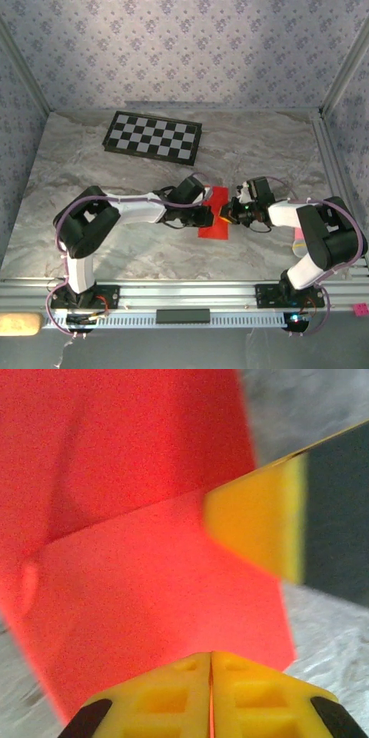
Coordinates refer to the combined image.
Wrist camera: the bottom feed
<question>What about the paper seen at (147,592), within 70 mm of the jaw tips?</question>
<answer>yep</answer>
